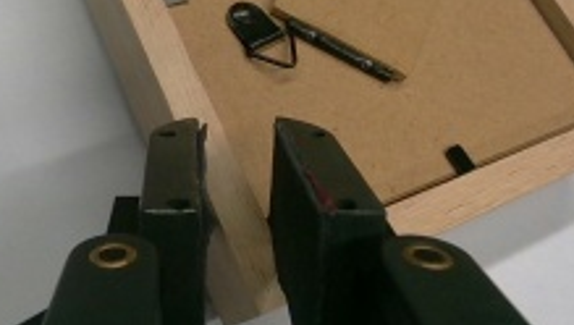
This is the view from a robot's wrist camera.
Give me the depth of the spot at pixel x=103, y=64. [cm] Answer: about 14.1 cm
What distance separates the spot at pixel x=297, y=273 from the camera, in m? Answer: about 0.082 m
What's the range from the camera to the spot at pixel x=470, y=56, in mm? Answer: about 152 mm
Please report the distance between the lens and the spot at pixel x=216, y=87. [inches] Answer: about 4.7 in
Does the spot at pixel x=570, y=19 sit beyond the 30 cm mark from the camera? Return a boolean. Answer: false
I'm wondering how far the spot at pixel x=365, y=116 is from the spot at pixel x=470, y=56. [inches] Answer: about 1.5 in
